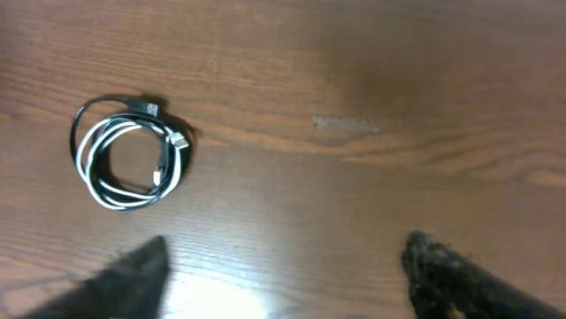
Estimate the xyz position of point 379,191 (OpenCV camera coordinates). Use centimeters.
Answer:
(12.2, 4.1, 35.1)

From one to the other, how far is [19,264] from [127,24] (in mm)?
333

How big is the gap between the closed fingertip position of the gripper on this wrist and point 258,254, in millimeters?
268

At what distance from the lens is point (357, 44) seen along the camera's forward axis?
1.205 feet

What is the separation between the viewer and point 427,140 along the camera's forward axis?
1.166 feet

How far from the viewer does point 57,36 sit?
376 millimetres

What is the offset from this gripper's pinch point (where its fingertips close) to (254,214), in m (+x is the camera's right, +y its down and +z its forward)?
(-0.032, 0.034, 0.258)

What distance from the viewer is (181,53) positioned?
371 mm

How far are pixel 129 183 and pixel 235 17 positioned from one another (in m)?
0.253

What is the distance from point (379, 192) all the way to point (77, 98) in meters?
0.404

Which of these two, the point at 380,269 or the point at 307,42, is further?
the point at 307,42

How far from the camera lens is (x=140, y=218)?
35.5 centimetres

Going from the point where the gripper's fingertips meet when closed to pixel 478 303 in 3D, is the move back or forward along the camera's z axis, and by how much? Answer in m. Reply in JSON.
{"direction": "back", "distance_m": 0.030}

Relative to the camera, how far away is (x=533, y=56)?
362 mm

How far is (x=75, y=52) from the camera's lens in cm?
37.4

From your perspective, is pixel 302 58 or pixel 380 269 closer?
pixel 380 269

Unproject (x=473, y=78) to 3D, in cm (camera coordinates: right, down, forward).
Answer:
(24.5, -10.1, 36.1)

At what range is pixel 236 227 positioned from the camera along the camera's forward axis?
13.84 inches

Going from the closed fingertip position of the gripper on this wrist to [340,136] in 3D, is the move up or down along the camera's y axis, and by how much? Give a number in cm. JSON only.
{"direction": "up", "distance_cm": 6.2}

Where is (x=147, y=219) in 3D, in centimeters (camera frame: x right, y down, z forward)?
(-16.5, 7.6, 35.5)

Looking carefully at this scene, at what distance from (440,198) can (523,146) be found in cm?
12.3

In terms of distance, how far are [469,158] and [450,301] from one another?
0.336 meters

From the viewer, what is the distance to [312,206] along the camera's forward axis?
35.2cm
